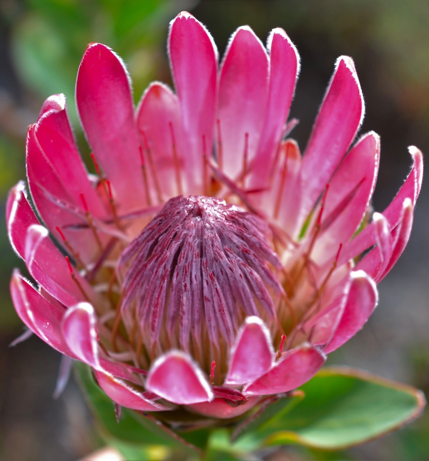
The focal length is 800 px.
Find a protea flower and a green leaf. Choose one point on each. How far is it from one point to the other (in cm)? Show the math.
Protea flower: at (203, 225), depth ≈ 18.1 cm
Green leaf: at (128, 419), depth ≈ 20.9 cm
Gap in the image plane ≈ 5.4 cm
Depth gap = 20.9 − 18.1 = 2.8 cm
Straight-line distance = √(gap in the image plane² + depth gap²) = √(5.4² + 2.8²) = 6.1 cm
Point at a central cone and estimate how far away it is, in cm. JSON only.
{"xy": [197, 277], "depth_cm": 18.0}
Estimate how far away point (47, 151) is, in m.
0.184
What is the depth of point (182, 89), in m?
0.197
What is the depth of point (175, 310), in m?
0.183
